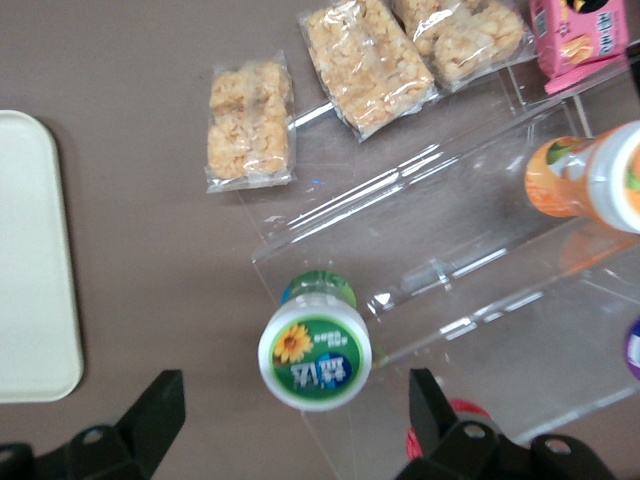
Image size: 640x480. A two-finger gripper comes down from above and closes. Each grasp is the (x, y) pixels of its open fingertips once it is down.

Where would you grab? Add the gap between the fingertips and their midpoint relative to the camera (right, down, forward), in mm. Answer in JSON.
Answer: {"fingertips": [[249, 328], [385, 343]], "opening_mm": 75, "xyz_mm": [-4, 53, 212]}

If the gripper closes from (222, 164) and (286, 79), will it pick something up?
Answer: No

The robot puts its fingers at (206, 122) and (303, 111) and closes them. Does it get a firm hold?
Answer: Yes

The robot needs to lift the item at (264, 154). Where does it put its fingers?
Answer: [[200, 120], [308, 118]]

